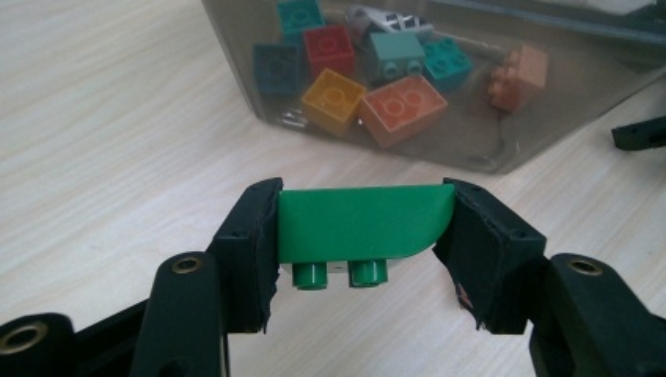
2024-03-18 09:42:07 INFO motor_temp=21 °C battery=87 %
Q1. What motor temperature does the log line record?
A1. 21 °C

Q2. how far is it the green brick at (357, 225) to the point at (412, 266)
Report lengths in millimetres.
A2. around 127 millimetres

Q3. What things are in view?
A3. Black gripper fingers, toy bricks, a clear bin and a pale wooden surface.

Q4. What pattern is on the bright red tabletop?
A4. The tabletop isn't red; it's pale wood grain.

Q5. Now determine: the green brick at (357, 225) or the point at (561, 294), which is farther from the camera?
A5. the green brick at (357, 225)

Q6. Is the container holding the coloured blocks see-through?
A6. Yes, the blocks can be seen through its side.

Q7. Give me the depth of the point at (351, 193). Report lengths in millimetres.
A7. around 90 millimetres

